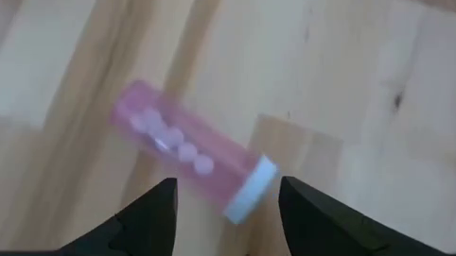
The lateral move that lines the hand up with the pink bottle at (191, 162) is 1.4 cm to the left.
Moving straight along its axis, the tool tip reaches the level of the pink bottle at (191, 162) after 1.2 cm.
